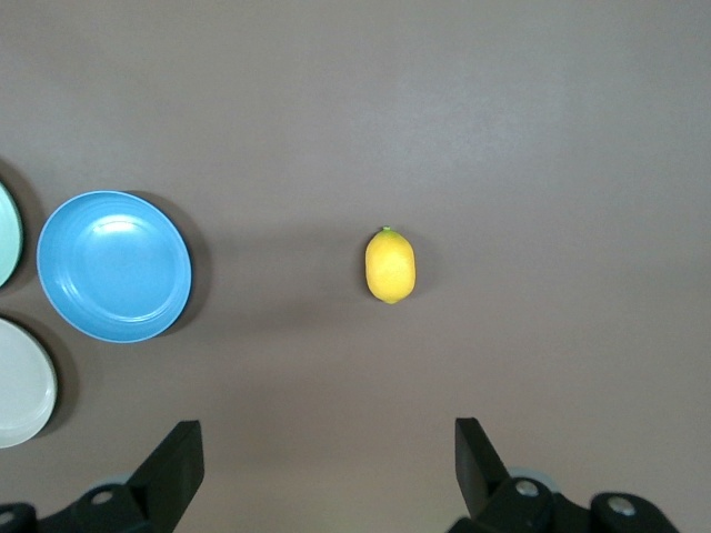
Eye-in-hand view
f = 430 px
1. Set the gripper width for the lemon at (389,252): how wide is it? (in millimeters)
Just about 58 millimeters.
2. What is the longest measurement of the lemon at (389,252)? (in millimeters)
92 millimeters.
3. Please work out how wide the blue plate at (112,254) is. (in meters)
Roughly 0.200 meters.
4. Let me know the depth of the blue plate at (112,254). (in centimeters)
Around 56.1 centimeters.
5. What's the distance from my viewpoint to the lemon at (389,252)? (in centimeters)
The lemon at (389,252) sits about 50.3 centimeters away.
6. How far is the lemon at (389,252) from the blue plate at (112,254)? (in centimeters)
36.4 centimeters
